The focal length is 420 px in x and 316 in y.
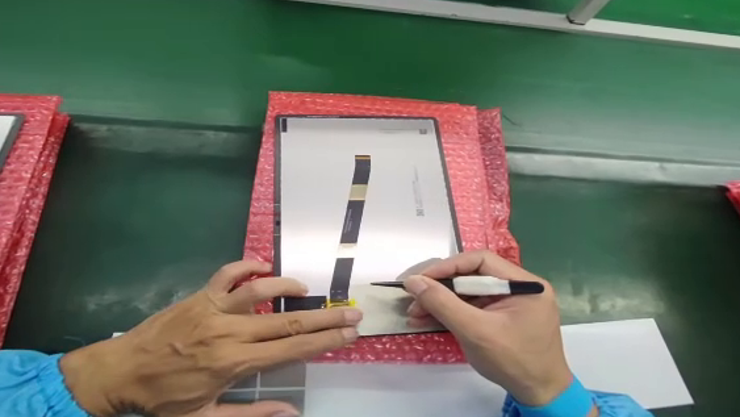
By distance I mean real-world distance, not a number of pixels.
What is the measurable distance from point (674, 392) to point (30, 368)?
48.6cm

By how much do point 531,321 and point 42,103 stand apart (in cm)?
42.7

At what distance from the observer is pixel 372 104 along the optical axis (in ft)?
1.258

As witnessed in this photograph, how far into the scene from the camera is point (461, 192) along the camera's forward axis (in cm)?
37.0

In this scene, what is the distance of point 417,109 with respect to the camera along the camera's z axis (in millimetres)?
389

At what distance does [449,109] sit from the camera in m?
0.398

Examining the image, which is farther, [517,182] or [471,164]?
[517,182]

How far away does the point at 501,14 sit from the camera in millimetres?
580

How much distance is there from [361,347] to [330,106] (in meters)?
0.263

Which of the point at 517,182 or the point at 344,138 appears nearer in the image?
the point at 344,138

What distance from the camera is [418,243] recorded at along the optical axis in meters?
0.345

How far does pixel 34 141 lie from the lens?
31.1 centimetres

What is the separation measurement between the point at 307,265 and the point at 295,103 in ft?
0.620

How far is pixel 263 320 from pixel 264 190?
130 millimetres

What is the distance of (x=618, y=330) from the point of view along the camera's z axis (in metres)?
0.408

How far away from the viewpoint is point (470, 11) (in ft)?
1.860

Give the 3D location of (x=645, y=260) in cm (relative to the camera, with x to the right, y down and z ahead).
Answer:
(29.8, 7.1, 48.0)

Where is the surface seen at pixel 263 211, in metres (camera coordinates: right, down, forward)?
(-0.087, 0.002, 0.338)

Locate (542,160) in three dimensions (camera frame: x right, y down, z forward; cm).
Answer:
(18.9, -7.2, 46.2)

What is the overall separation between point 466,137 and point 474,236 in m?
0.123
